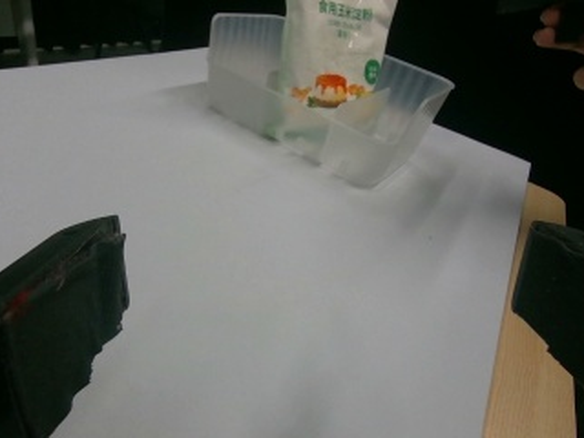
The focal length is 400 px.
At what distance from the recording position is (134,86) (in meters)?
0.44

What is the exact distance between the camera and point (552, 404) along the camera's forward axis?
0.22 metres

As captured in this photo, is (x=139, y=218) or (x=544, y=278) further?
(x=139, y=218)

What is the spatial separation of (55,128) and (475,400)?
360mm

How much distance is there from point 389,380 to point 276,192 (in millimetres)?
175

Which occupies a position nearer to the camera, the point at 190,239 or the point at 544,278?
the point at 544,278

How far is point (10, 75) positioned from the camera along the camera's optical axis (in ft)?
1.25

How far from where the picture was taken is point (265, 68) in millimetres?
500

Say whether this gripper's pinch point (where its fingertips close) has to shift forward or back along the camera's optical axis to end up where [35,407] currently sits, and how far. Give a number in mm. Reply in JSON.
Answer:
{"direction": "back", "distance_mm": 52}

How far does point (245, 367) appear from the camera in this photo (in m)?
0.19

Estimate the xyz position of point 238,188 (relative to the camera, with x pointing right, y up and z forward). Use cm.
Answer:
(-4.4, 2.4, 32.0)

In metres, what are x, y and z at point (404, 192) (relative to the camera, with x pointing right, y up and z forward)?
(0.109, 0.026, 0.389)

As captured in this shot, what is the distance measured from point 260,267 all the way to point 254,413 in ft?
0.31

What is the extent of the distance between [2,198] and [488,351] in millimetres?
318

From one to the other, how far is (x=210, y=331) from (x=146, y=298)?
0.131 feet

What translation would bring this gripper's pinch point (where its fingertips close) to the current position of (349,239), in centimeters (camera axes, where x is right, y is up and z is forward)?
(3.7, -0.8, 18.9)

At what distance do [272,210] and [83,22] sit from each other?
2392 millimetres

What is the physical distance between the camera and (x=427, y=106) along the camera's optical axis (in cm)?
35.2

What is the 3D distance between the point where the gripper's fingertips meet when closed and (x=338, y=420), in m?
0.11

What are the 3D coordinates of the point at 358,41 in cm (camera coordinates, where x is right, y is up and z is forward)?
(6.6, 17.6, 39.2)

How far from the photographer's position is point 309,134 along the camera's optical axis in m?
0.37

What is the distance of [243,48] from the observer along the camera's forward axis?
0.46 m

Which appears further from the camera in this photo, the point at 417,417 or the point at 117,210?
the point at 117,210

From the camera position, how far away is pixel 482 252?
33.3 cm

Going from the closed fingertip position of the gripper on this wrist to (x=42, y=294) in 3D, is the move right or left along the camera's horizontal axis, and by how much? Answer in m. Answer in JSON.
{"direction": "left", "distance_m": 0.047}

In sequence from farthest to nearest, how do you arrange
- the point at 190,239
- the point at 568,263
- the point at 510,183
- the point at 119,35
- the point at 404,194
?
the point at 119,35 → the point at 510,183 → the point at 404,194 → the point at 190,239 → the point at 568,263

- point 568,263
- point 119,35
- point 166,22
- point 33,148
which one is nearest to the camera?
point 568,263
